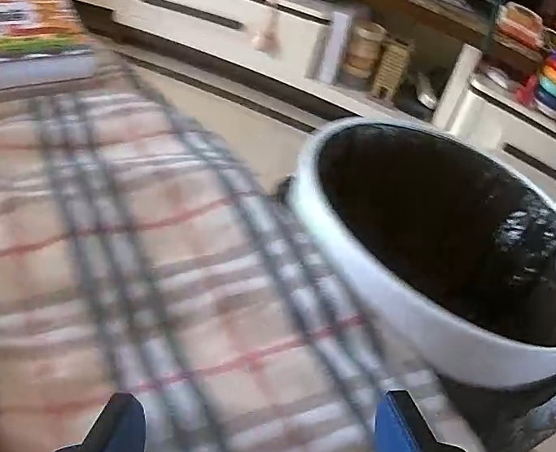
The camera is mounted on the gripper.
Find the distance between point (22, 333) and the camera.
From the look of it, point (22, 333) is 0.17 metres from the camera.
From the camera's point of view, which is nearer: point (498, 47) or point (413, 91)?
Between point (498, 47) and point (413, 91), the one closer to the camera is point (498, 47).
What's nearer the camera in this picture, point (272, 414) or point (299, 96)?
Of point (272, 414) and point (299, 96), the camera is closer to point (272, 414).
Camera distance of point (194, 68)?
Point (194, 68) has a depth from the camera of 1.51 metres.
What depth would a depth sensor at the camera report for point (217, 101)?
Point (217, 101) lies at roughly 1.41 metres from the camera.
Next, the distance between point (299, 96) and point (217, 101).
The estimated distance from point (217, 101) to point (299, 96) is 0.24 metres.
